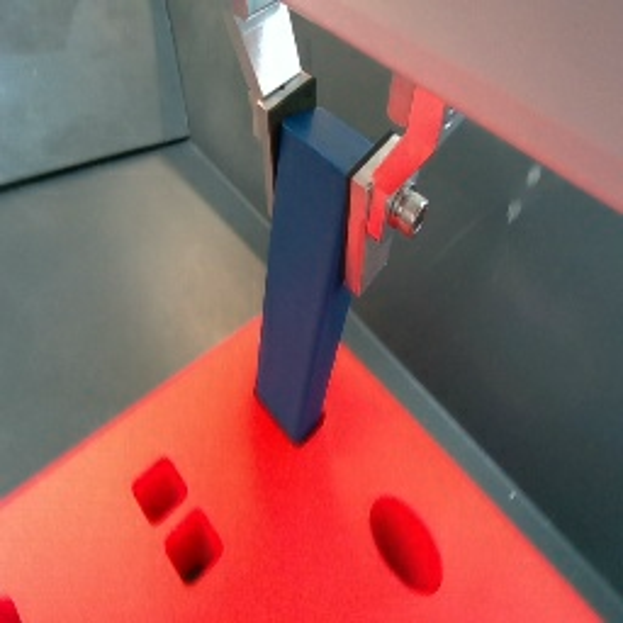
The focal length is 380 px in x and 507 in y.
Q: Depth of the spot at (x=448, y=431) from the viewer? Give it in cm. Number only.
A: 27.6
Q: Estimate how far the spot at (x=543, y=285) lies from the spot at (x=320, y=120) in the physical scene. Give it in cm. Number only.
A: 18.4
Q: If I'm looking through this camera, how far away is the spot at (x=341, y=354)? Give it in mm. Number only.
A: 228
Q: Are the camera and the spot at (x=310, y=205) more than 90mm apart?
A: yes
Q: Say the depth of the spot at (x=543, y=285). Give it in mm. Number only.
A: 237
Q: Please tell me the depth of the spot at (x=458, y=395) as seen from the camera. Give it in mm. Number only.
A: 278
